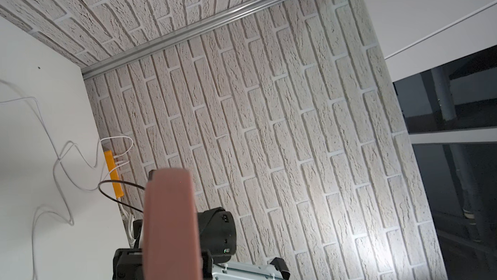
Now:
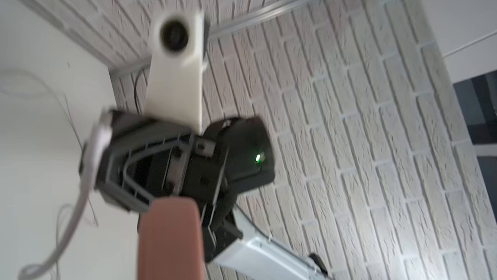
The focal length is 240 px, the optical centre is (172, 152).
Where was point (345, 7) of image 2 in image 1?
[302, 11]
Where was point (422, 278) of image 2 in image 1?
[370, 254]
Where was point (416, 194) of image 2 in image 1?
[364, 180]
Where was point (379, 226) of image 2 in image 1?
[334, 210]
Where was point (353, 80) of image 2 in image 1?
[310, 79]
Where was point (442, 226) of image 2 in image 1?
[385, 207]
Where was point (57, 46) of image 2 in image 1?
[26, 48]
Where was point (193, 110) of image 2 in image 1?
moved
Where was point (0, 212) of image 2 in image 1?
out of view
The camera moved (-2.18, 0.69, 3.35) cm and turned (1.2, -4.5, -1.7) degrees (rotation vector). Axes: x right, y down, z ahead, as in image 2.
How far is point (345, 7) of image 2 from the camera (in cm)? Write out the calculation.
Match in image 1: (302, 11)
Lens distortion: small, but non-square pixels can throw off triangulation
Depth ≈ 70.2 cm
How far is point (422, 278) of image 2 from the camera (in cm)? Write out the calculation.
Match in image 1: (370, 254)
Lens distortion: small, but non-square pixels can throw off triangulation
Depth ≈ 64.8 cm
